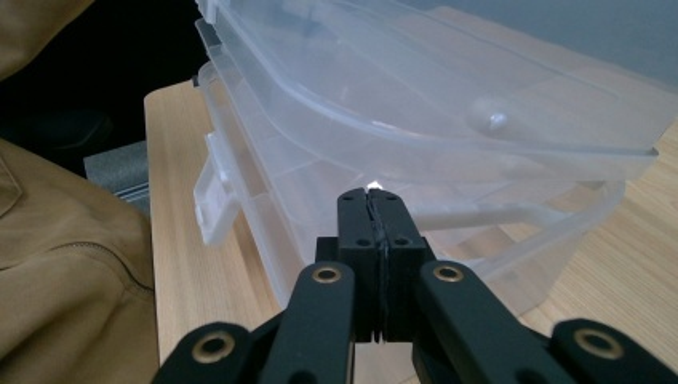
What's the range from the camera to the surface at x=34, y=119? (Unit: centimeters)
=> roughly 42.4 centimeters
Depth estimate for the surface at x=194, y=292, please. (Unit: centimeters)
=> roughly 27.8 centimeters
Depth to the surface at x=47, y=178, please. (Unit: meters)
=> roughly 0.330 meters
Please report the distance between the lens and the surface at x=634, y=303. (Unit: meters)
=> roughly 0.230 meters
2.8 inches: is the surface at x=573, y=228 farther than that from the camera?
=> yes
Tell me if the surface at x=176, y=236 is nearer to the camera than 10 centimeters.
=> no
